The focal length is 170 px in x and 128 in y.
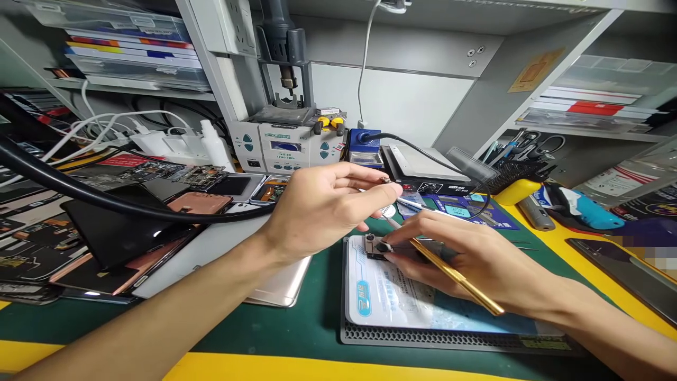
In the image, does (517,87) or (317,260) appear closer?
(317,260)

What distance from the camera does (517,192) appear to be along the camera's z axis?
32.9 cm

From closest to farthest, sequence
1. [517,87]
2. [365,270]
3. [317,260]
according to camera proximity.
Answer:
1. [365,270]
2. [317,260]
3. [517,87]

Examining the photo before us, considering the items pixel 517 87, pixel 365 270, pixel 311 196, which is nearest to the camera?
pixel 311 196

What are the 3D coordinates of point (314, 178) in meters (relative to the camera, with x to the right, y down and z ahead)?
(-0.016, -0.011, 0.124)

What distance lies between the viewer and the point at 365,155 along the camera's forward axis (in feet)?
1.268

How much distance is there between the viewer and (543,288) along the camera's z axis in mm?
119

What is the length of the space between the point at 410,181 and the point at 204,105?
0.502m

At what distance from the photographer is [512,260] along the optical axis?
4.76 inches

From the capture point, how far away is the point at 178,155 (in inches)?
14.62

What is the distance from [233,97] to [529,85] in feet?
1.673

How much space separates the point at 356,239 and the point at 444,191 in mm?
253

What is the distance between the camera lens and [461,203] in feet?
1.103

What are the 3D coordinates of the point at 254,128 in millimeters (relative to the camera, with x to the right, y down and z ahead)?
(-133, -134, 275)

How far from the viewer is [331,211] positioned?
0.339ft

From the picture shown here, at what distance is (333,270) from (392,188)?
15.4 centimetres

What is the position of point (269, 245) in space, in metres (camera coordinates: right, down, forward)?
(-0.043, 0.047, 0.109)

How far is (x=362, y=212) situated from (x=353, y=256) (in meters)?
0.111

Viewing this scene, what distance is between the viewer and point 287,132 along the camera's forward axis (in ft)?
0.891

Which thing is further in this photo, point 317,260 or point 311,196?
point 317,260

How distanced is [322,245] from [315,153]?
233 millimetres

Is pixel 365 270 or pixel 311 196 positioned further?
pixel 365 270

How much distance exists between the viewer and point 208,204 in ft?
0.818
